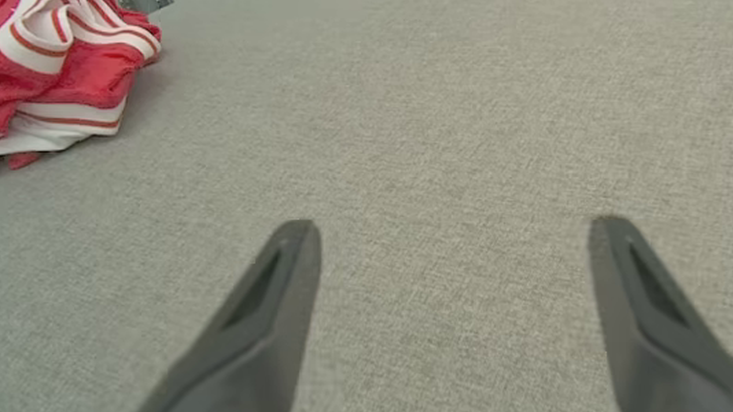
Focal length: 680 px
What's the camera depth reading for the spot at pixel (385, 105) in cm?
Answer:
35.0 centimeters
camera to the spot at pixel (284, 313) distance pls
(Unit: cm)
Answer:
9.1 centimeters
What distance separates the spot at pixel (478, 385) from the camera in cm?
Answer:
21.1 centimeters
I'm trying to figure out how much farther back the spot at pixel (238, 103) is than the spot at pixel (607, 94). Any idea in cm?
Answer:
9.1 centimeters
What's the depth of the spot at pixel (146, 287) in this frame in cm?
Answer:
29.6 centimeters
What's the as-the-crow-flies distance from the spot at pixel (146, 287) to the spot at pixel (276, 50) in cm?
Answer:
20.6 centimeters
